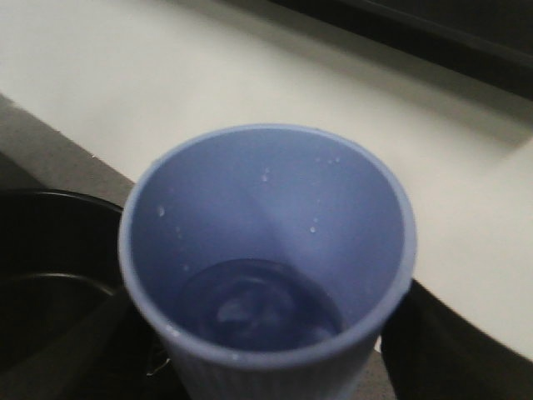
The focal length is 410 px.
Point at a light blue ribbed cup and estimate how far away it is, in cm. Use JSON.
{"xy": [295, 196], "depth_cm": 15.5}
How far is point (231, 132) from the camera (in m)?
0.144
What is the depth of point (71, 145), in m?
0.617
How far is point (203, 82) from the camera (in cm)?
46.4
